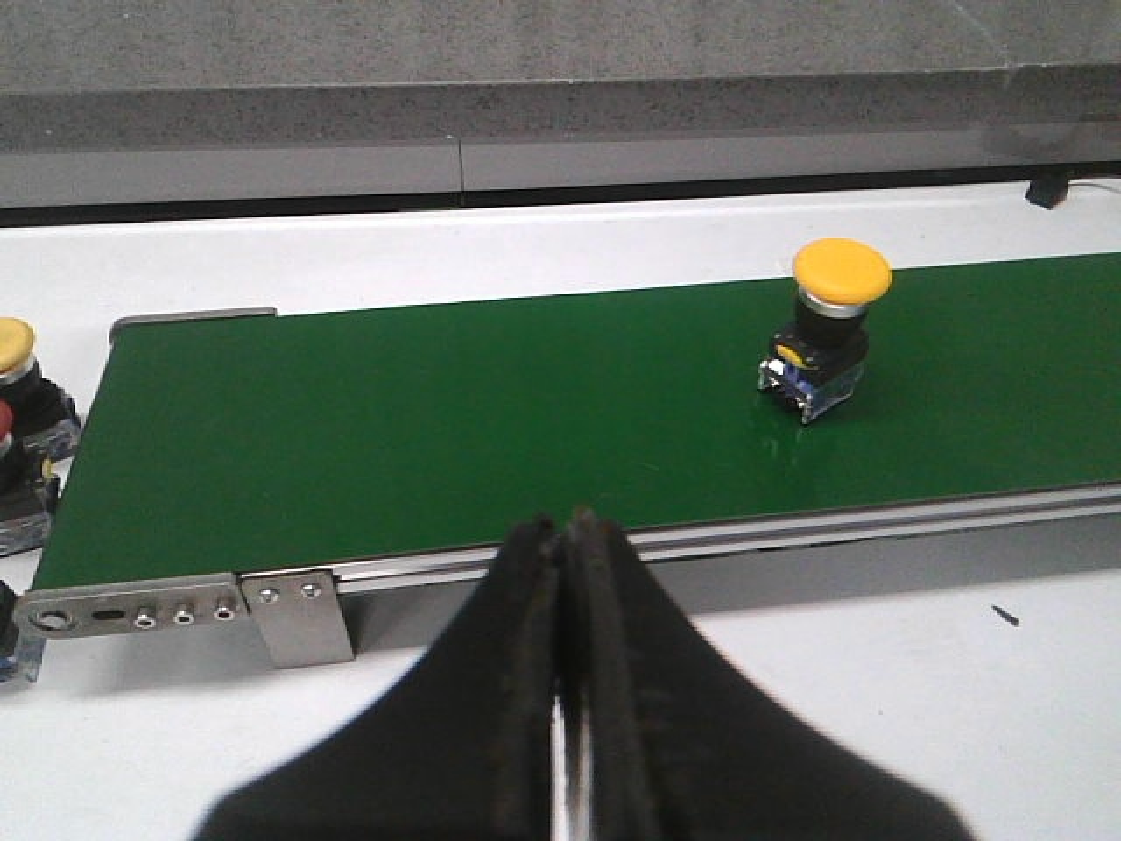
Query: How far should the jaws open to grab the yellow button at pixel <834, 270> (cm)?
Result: 3.7
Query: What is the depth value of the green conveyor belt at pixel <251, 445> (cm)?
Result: 36.7
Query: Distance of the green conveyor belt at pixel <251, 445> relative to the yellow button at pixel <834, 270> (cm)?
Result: 25.2
